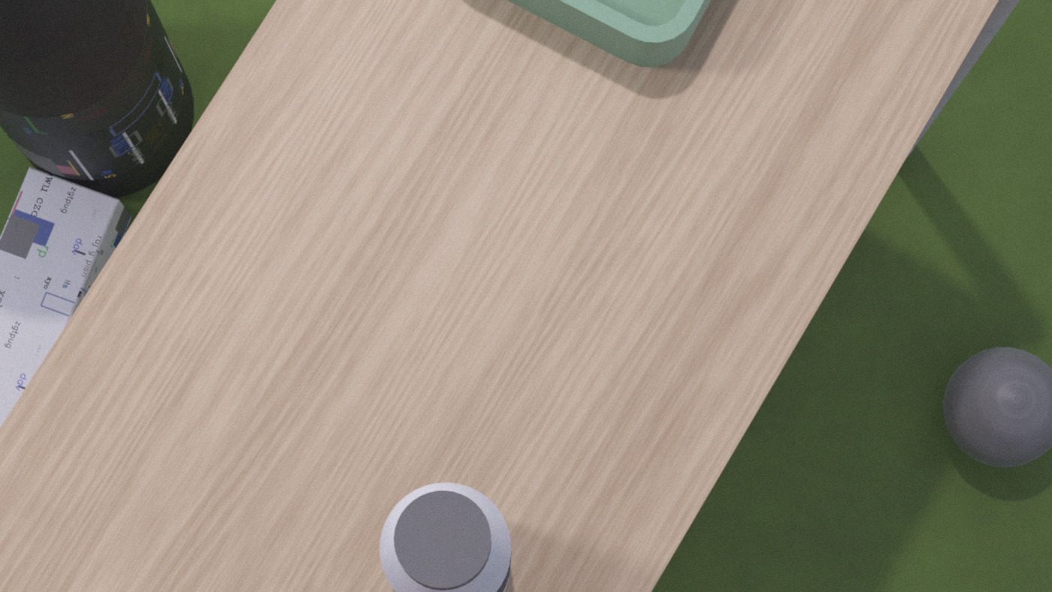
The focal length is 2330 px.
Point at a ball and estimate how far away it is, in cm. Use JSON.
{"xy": [1001, 407], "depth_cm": 107.3}
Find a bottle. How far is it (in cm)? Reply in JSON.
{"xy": [445, 542], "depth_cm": 71.8}
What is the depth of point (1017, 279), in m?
1.141
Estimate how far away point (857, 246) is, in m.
1.143
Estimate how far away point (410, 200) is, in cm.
86.1
